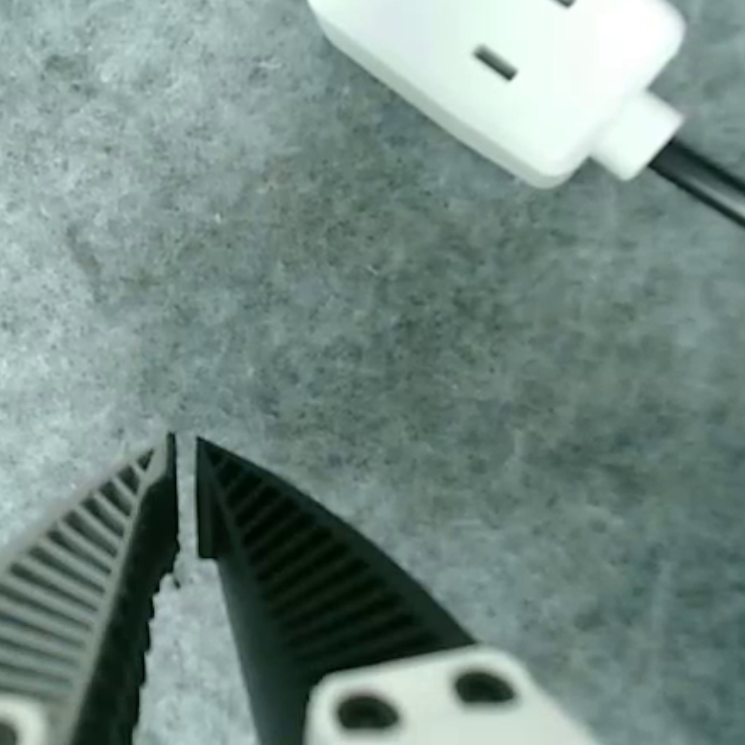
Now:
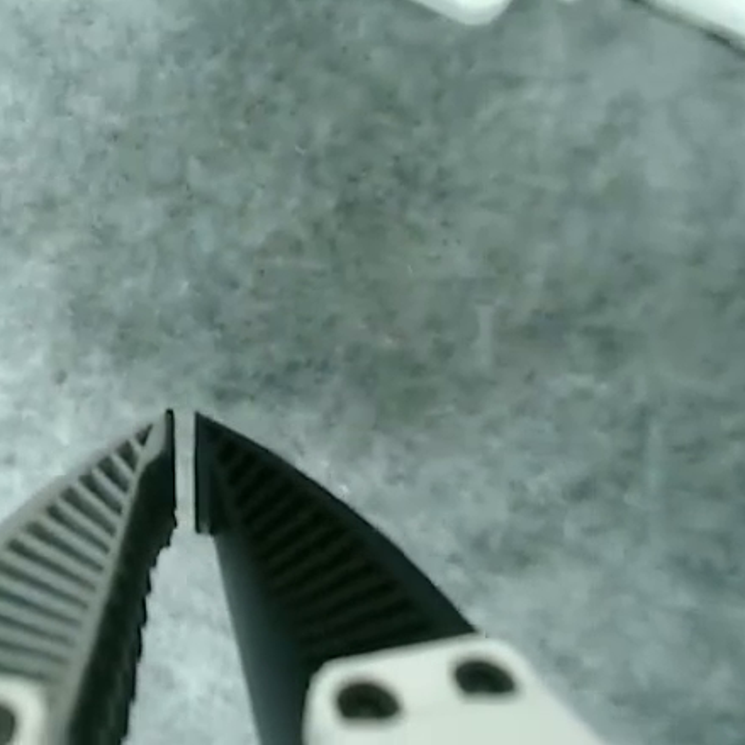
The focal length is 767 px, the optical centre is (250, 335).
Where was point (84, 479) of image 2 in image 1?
moved
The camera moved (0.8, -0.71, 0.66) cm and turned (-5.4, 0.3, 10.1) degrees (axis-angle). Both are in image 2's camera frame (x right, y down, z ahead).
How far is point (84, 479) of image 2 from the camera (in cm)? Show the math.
In image 1: it moved, so can't triangulate
Depth ≈ 10.8 cm
